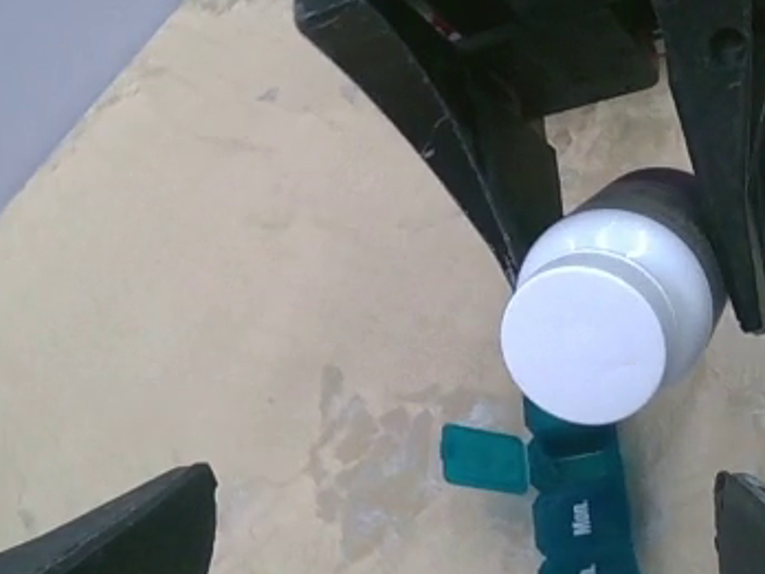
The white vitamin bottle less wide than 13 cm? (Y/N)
Y
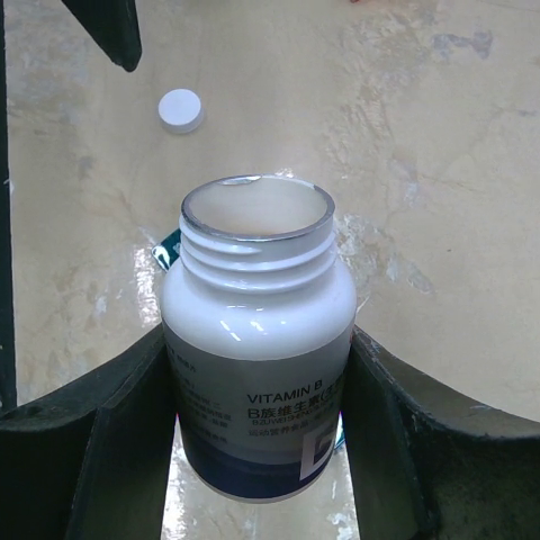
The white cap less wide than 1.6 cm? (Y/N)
N
